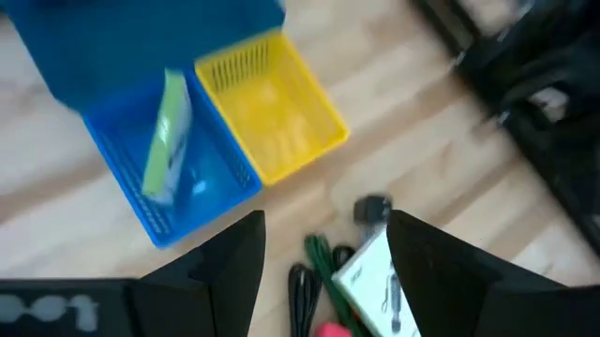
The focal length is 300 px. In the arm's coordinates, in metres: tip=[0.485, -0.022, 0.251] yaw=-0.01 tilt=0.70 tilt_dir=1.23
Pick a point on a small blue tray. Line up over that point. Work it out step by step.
Small blue tray: pixel (219, 182)
Where the gripper would land: (253, 252)
Error right in the picture ≈ -0.043 m
Error up in the picture ≈ 0.081 m
Picture right, in the arm's axes = (cos(yaw), sin(yaw)) = (cos(-0.01), sin(-0.01)) = (1.000, -0.010)
Picture up, in the arm's axes = (-sin(yaw), cos(yaw)) = (0.010, 1.000)
Move = error right · picture right + error up · picture up = -0.043 · (1.000, -0.010) + 0.081 · (0.010, 1.000) = (-0.042, 0.081) m
Goal = tip + move = (0.485, -0.022) + (-0.042, 0.081) = (0.443, 0.059) m
Length of the move = √((-0.042)² + 0.081²) = 0.091 m
Already lined up (within 0.02 m)? 0.091 ≥ 0.02, so no
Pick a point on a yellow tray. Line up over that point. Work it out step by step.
Yellow tray: pixel (279, 115)
Where the gripper would land: (253, 252)
Error right in the picture ≈ 0.026 m
Error up in the picture ≈ 0.173 m
Picture right, in the arm's axes = (cos(yaw), sin(yaw)) = (cos(-0.01), sin(-0.01)) = (1.000, -0.010)
Picture up, in the arm's axes = (-sin(yaw), cos(yaw)) = (0.010, 1.000)
Move = error right · picture right + error up · picture up = 0.026 · (1.000, -0.010) + 0.173 · (0.010, 1.000) = (0.028, 0.173) m
Goal = tip + move = (0.485, -0.022) + (0.028, 0.173) = (0.513, 0.151) m
Length of the move = √(0.028² + 0.173²) = 0.175 m
Already lined up (within 0.02 m)? 0.175 ≥ 0.02, so no
